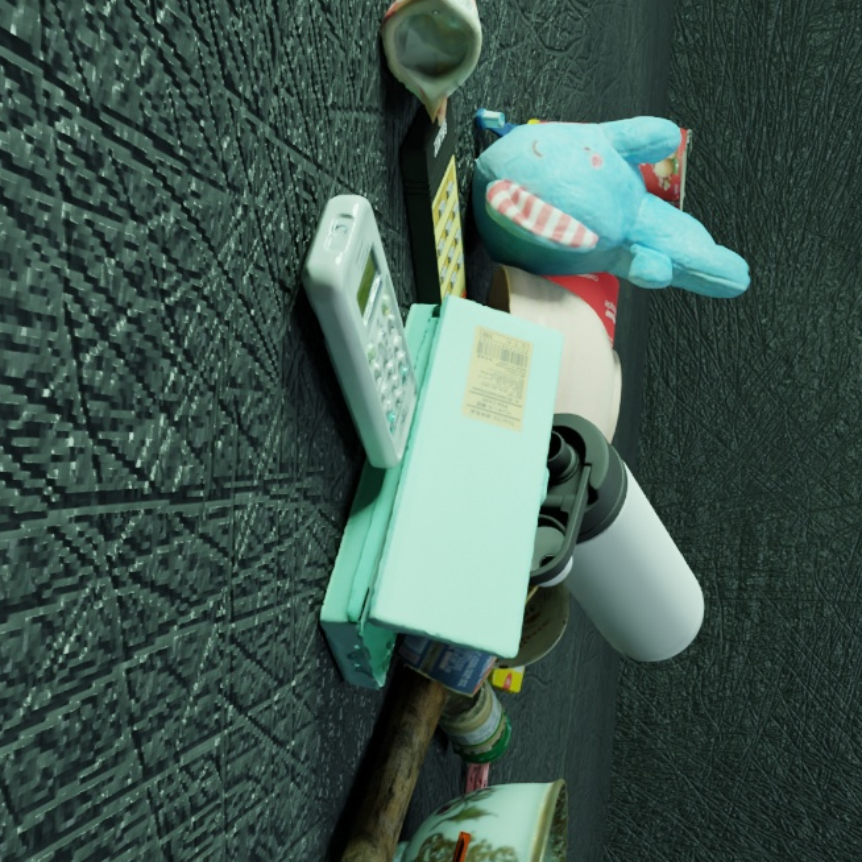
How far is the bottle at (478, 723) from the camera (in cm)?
76.5
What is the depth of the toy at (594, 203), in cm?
72.9
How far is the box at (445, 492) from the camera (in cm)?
57.4
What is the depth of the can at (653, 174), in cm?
90.3
